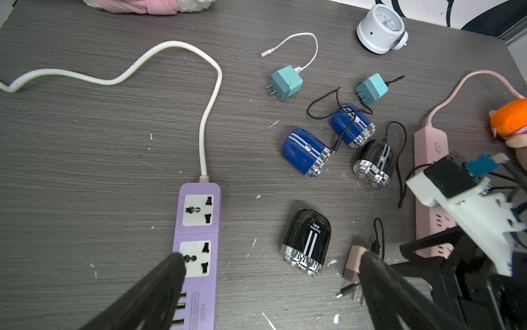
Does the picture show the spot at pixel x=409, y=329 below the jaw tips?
Yes.
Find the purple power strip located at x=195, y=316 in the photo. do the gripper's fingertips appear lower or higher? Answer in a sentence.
In the photo, the gripper's fingertips appear higher than the purple power strip located at x=195, y=316.
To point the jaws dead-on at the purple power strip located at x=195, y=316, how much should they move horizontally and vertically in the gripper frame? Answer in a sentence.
The gripper should go 3 in to the left and 5 in down.
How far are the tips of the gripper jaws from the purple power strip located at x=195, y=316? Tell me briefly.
Looks like 6 in.
